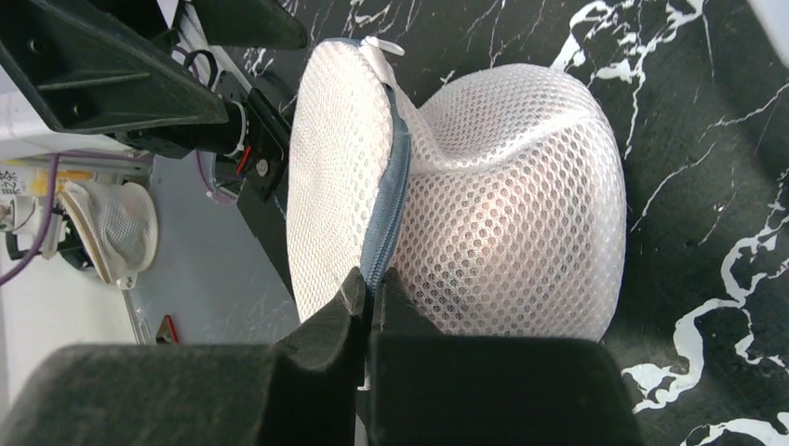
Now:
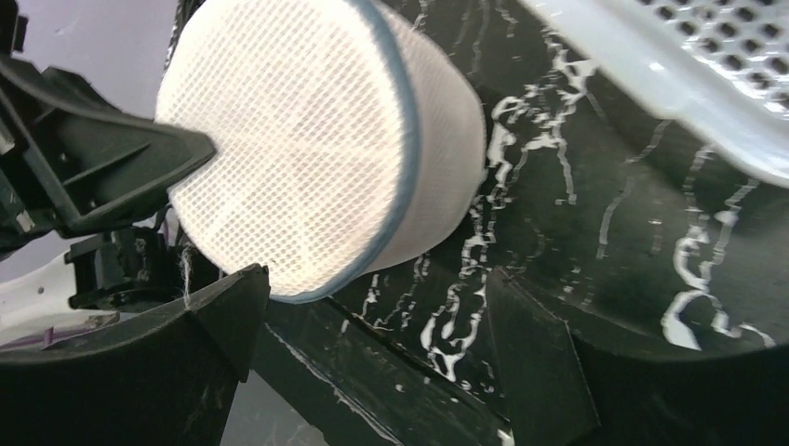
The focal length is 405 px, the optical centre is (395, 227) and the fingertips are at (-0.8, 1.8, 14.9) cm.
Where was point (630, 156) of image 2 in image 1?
[727, 118]
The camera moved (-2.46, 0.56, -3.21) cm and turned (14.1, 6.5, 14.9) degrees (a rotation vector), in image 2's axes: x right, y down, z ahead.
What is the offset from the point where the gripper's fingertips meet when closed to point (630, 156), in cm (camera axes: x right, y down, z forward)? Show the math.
In image 1: (727, 118)
Lens distortion: small
Without the rotation = (727, 118) rotated by (-14.1, -6.5, -14.9) degrees = (621, 158)
Parallax in x = 621 - 630 = -9 px, too small to triangulate
Estimated depth ≈ 24.4 cm
Right of the camera = (x - centre x) × depth / focal length = (630 - 395) × 24.4 / 405 = 14.2 cm
Down from the camera = (y - centre y) × depth / focal length = (156 - 227) × 24.4 / 405 = -4.3 cm
From the fingertips = (right, down, depth) - fingertips = (14.2, -4.3, 24.4) - (-0.8, 1.8, 14.9) = (15.0, -6.1, 9.5) cm
Is that point where the fingertips would close? no
